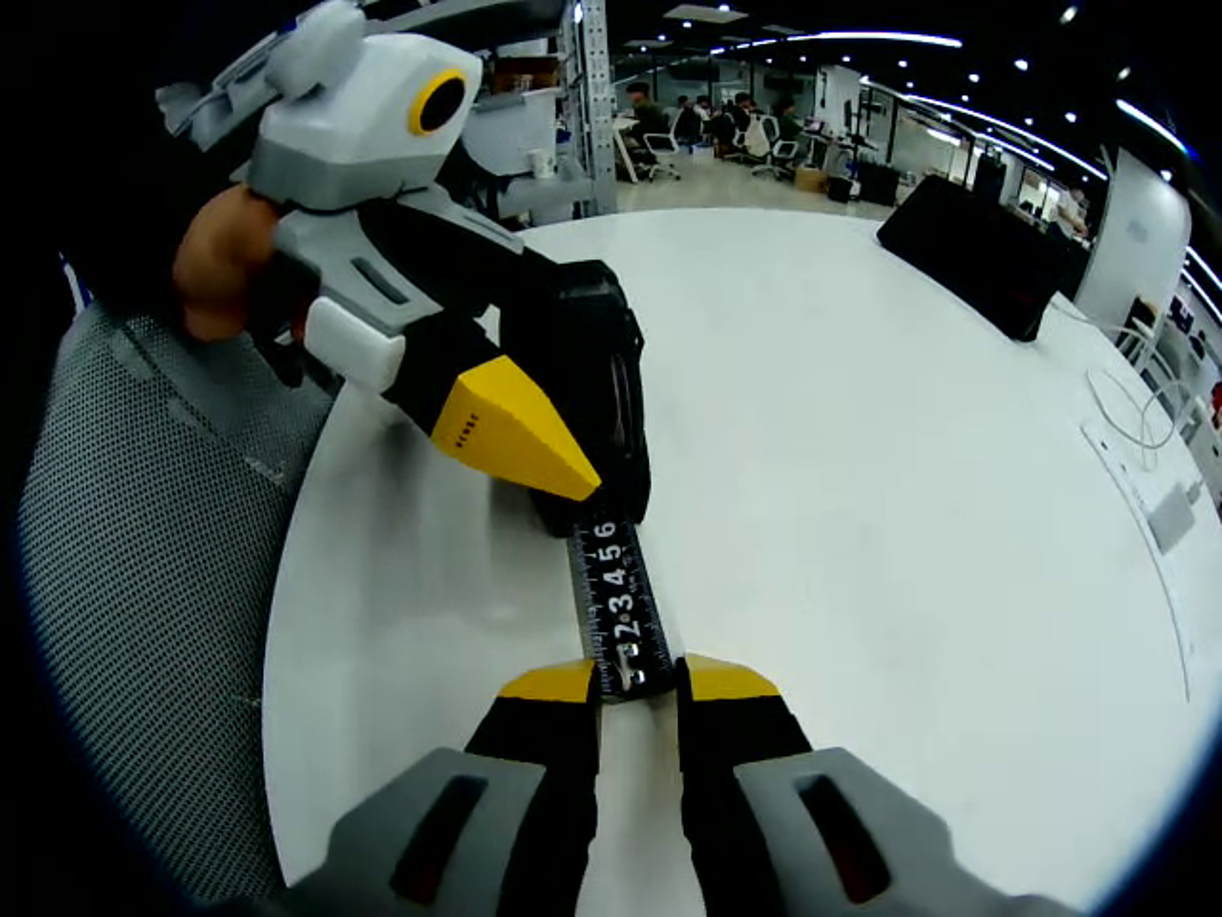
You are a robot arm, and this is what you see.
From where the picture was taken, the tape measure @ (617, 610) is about 12 centimeters away.
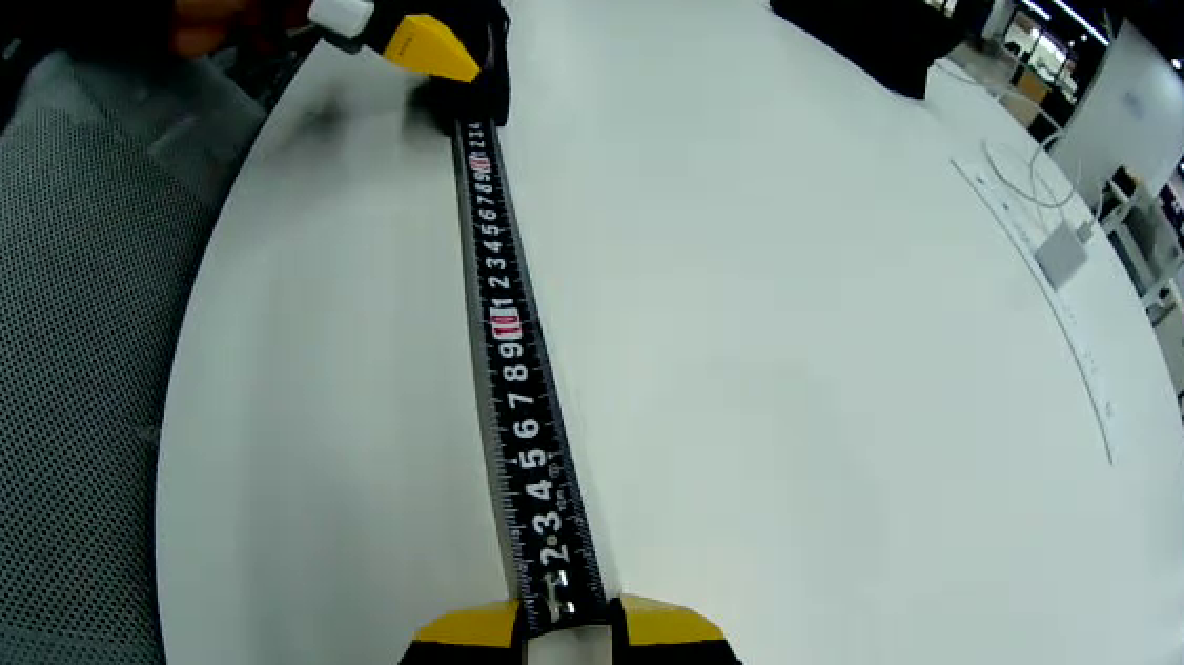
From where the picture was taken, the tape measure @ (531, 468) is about 14 centimeters away.
